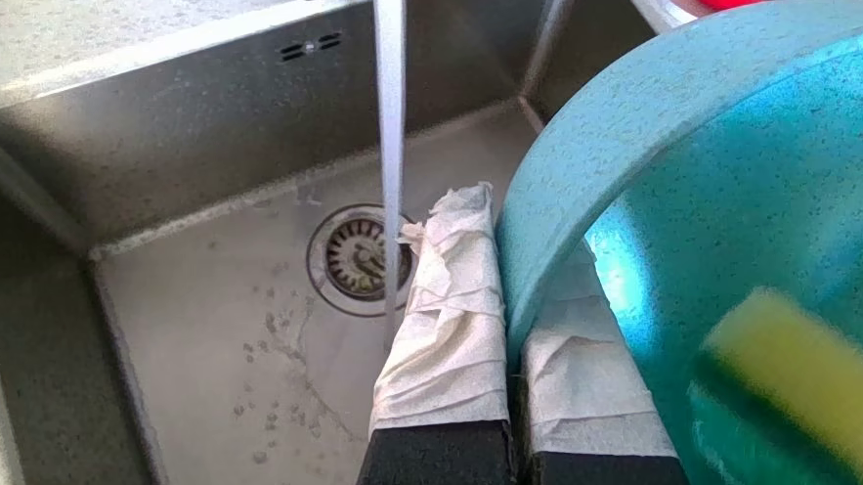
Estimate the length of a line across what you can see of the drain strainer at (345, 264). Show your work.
Physical size ~ 10.7 cm
Edge pixels: (345, 207), (345, 312)
Size in the image = 312 - 207 = 105 px
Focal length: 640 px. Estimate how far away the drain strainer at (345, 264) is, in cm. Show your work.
Depth = focal length * physical size / size in the image = 640 * 10.7 / 105 = 65.2 cm
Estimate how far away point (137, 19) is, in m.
0.440
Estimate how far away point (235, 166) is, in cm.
58.2
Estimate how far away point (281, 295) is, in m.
0.595
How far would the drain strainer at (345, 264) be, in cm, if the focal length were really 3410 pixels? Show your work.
Depth = focal length * physical size / size in the image = 3410 * 10.7 / 105 = 347.5 cm
